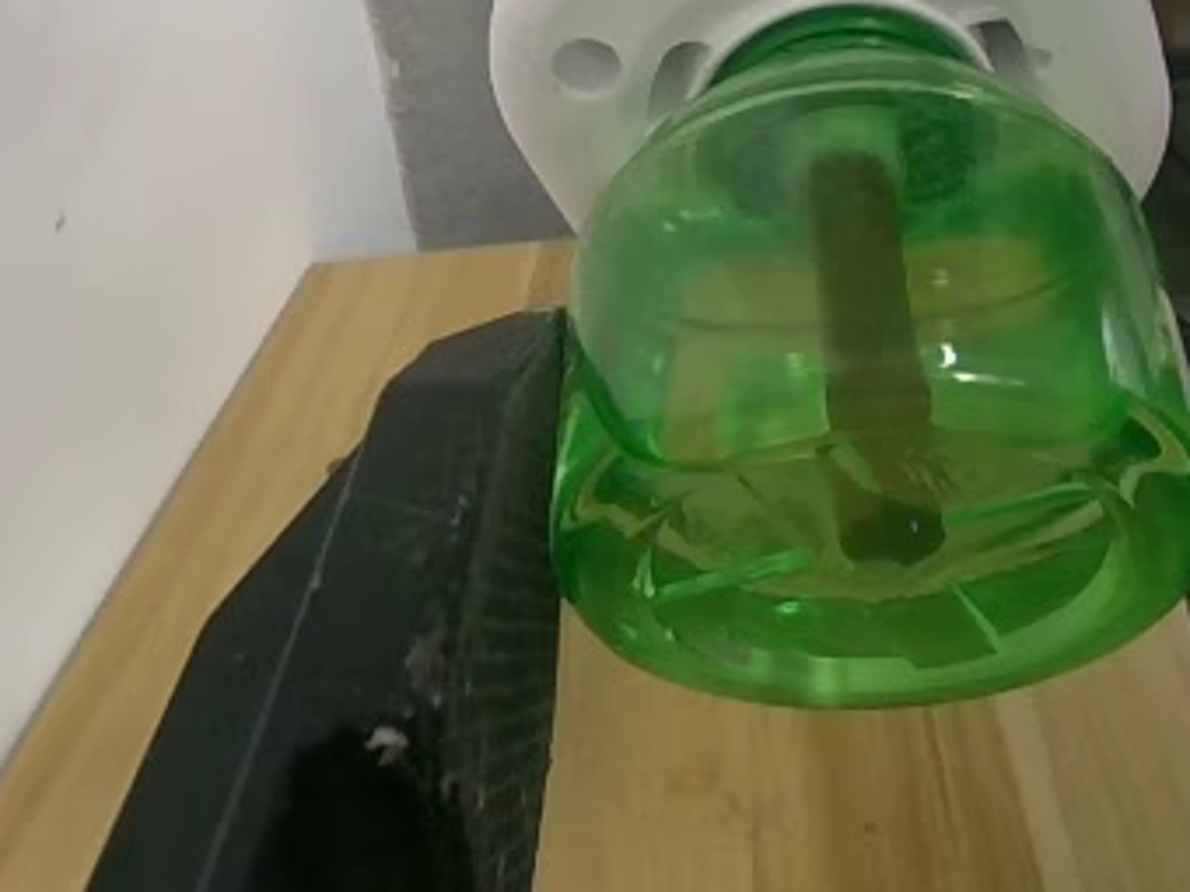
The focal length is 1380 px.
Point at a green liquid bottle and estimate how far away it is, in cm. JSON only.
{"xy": [887, 463], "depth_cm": 8.3}
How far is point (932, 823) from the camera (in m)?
0.287
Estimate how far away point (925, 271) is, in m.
0.086
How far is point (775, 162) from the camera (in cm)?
9.2
